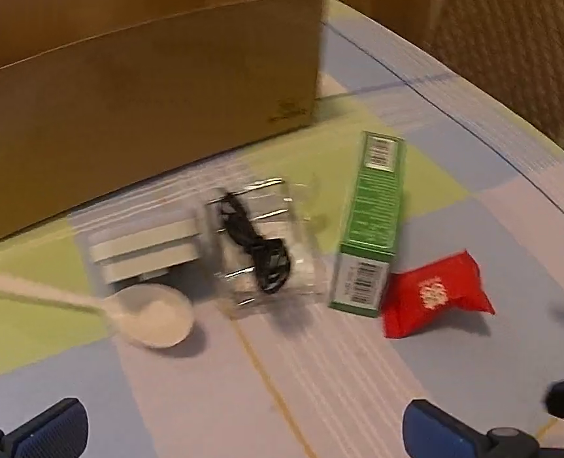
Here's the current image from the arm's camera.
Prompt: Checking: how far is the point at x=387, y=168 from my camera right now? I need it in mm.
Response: About 303 mm from the camera.

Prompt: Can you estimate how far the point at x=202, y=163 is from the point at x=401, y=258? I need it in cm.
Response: 17.5 cm

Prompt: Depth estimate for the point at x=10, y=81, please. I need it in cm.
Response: I'd estimate 25.2 cm.

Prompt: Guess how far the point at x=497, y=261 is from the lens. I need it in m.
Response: Its depth is about 0.330 m.

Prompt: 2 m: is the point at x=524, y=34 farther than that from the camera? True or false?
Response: false

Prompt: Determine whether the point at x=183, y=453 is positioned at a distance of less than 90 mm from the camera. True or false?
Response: false

